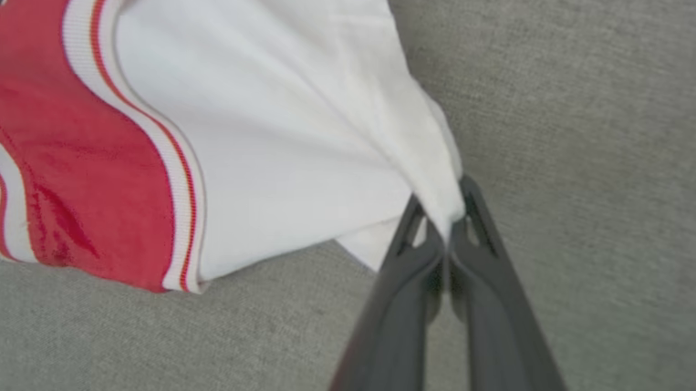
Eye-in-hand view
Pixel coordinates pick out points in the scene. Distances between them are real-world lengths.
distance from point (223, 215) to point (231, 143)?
1.1 in.
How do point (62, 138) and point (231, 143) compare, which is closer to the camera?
Point (231, 143).
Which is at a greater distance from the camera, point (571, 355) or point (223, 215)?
Point (223, 215).
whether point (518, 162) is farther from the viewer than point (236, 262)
Nope.
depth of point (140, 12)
5.9 in.
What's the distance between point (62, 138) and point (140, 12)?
2.6 in.
